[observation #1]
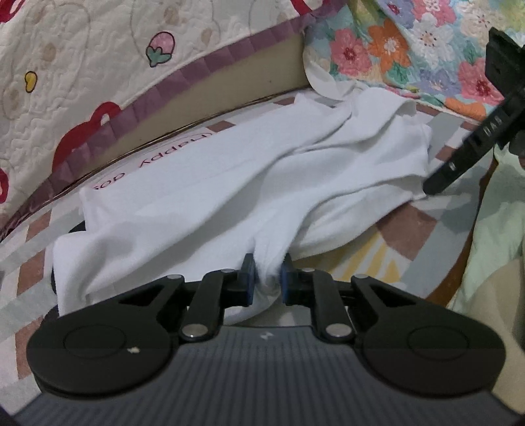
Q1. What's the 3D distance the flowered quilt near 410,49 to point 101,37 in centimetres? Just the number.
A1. 77.6

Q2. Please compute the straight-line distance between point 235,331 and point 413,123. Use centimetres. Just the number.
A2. 36.1

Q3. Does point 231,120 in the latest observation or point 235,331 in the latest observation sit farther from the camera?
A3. point 231,120 in the latest observation

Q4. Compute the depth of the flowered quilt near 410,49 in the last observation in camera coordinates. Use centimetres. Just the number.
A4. 51.1

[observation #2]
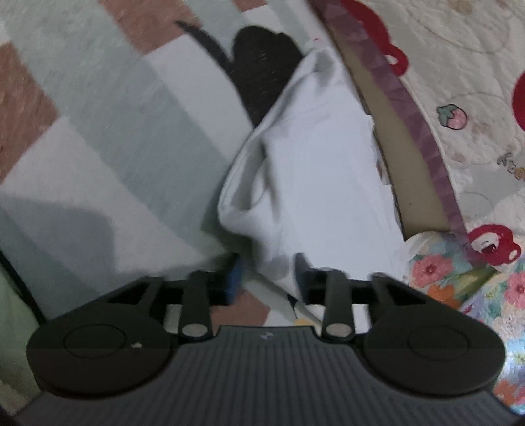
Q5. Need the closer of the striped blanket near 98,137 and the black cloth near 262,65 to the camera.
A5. striped blanket

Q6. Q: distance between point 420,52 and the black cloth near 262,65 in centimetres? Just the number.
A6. 34.6

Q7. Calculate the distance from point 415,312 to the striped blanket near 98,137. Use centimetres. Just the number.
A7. 15.6

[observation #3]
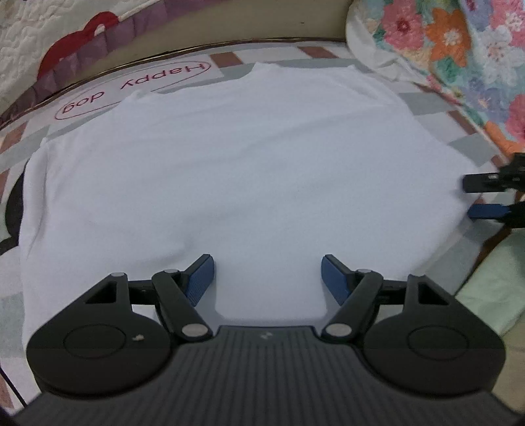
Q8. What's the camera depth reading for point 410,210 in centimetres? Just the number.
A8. 20.6

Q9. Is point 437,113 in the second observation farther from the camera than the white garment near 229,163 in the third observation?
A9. yep

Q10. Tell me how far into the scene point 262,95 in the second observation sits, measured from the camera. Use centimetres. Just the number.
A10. 20.5

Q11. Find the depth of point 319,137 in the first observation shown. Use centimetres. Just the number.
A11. 28.3

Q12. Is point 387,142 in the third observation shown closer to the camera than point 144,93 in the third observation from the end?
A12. yep

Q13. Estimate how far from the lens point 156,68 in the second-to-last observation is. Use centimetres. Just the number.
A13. 12.7

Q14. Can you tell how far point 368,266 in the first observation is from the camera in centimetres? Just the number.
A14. 18.9

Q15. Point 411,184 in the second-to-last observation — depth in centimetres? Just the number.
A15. 56.0

